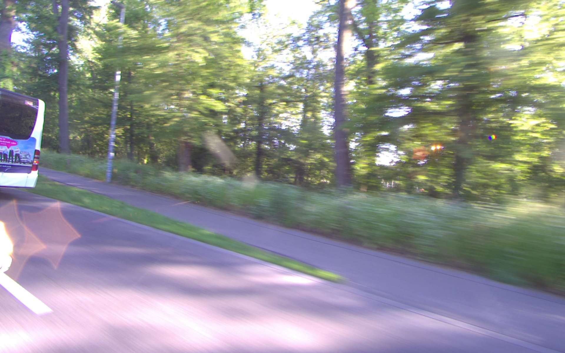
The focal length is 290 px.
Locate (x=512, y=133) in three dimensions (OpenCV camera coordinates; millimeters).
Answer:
(7803, -1662, 9903)

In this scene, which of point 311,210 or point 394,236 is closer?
point 394,236

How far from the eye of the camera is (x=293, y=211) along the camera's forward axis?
870cm

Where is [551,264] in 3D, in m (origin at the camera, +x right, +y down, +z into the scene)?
(4.87, 1.40, 5.30)

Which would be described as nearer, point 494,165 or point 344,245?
point 344,245

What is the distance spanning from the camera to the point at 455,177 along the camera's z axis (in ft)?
35.7

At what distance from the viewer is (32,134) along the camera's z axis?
7.55m

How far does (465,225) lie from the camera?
624 centimetres

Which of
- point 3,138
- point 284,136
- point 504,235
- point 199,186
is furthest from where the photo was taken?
point 284,136

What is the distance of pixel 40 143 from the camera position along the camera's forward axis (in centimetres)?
777

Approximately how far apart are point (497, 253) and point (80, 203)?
36.6ft

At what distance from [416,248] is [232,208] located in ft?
19.3

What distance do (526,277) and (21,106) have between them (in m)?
11.9

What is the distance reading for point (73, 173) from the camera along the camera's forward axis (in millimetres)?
18313

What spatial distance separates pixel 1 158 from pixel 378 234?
936 cm

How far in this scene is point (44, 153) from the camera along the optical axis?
7078 mm

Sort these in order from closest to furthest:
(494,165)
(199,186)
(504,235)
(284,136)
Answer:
(504,235) → (199,186) → (494,165) → (284,136)

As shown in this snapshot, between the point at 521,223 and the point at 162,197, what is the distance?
1165 cm

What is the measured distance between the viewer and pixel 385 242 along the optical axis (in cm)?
687

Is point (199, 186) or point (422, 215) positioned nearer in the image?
point (422, 215)

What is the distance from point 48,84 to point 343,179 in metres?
22.5

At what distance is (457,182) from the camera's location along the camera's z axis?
35.5 feet

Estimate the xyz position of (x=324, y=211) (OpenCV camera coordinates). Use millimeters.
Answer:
(1167, 768, 8416)
